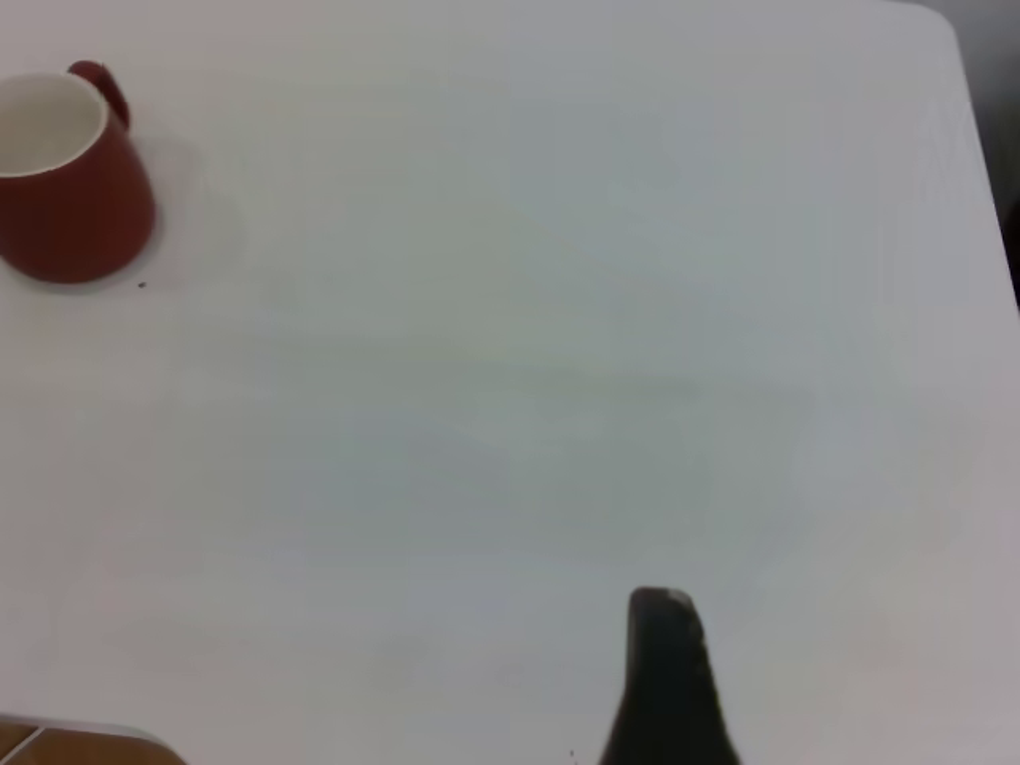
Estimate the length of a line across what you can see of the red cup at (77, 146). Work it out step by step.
True size ~ 12.3 cm
Edges: (77, 62), (77, 281)
Size in the image = 281 - 62 = 219 px
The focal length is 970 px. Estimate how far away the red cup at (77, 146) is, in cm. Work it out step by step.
Depth = focal length * true size / size in the image = 970 * 12.3 / 219 = 54.5 cm
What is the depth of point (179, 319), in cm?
55.4
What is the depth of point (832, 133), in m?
0.642
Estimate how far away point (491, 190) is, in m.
0.609
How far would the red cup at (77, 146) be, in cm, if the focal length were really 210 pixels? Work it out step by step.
Depth = focal length * true size / size in the image = 210 * 12.3 / 219 = 11.8 cm
